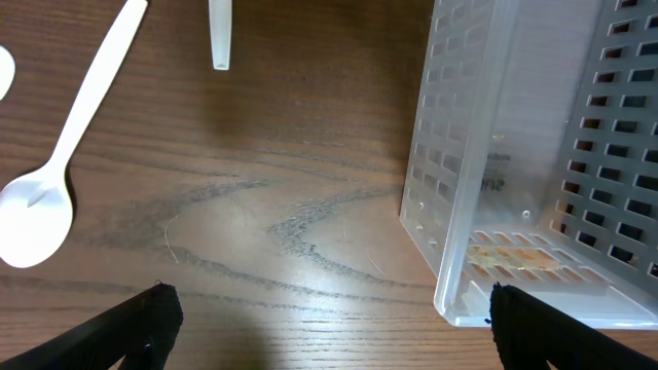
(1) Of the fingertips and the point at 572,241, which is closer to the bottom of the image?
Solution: the fingertips
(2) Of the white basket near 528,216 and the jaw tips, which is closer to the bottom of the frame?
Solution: the jaw tips
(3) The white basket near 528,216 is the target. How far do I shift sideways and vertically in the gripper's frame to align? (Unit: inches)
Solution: right: 5.4 inches and down: 1.9 inches
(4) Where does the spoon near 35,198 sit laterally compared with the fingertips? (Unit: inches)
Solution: left: 6.3 inches
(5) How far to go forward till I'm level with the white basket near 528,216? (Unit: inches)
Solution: 4.9 inches
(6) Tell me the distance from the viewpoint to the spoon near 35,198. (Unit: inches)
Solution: 7.0 inches
